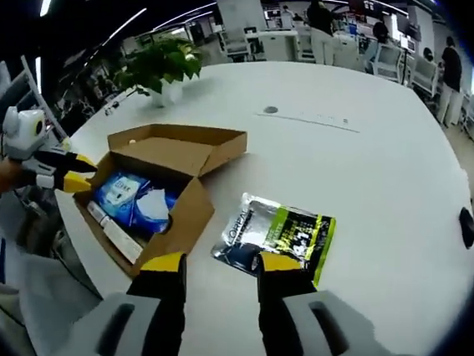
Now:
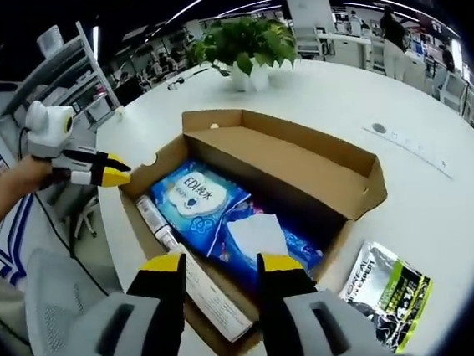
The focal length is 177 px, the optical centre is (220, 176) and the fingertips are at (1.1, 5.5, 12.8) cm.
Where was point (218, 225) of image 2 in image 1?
[133, 204]
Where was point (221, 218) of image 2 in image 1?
[134, 199]
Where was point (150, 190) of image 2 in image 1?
[94, 196]
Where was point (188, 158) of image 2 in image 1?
[116, 168]
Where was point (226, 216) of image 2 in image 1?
[137, 197]
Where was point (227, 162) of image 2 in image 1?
[138, 165]
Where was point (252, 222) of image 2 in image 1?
[149, 196]
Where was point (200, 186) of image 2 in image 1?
[124, 185]
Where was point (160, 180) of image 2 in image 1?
[100, 188]
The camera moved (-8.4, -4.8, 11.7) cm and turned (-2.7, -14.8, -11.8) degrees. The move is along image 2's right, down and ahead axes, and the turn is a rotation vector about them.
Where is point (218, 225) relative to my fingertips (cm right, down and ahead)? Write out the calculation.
In image 1: (133, 204)
Lens distortion: small
Corrected for the turn = (133, 204) rotated by (2.7, 14.8, 11.8) degrees = (182, 181)
Disparity in y = 181 − 225 = -44 px
Pixels from centre = 181 − 176 = 5 px
Depth = (focal length × move down − pixels from centre × move ahead) / disparity = (177 × (-4.8) − 5 × 11.7) / (-44) = (-849.6 − 58.5) / (-44) = -908.1 / (-44) = 20.6 cm
Right of the camera ≈ -0.2 cm
Down from the camera ≈ 5.9 cm
From the fingertips = (right, down, depth) − fingertips = (-0.2, 5.9, 20.6) − (1.1, 5.5, 12.8) = (-1.3, 0.4, 7.8) cm
Between the fingers? no
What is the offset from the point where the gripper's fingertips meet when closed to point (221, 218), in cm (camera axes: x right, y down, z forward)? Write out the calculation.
In image 1: (134, 199)
Lens distortion: small
Corrected for the turn = (134, 199) rotated by (2.7, 14.8, 11.8) degrees = (183, 177)
Disparity in y = 177 − 218 = -41 px
Pixels from centre = 177 − 176 = 1 px
Depth = (focal length × move down − pixels from centre × move ahead) / disparity = (177 × (-4.8) − 1 × 11.7) / (-41) = (-849.6 − 11.7) / (-41) = -861.3 / (-41) = 21.0 cm
Right of the camera = (x − centre x) × depth / focal length = (221 − 220) × 21.0 / 177 = 0.1 cm
Down from the camera = (y − centre y) × depth / focal length = (218 − 176) × 21.0 / 177 = 5.0 cm
From the fingertips = (right, down, depth) − fingertips = (0.1, 5.0, 21.0) − (1.1, 5.5, 12.8) = (-1.0, -0.5, 8.2) cm
Between the fingers? no
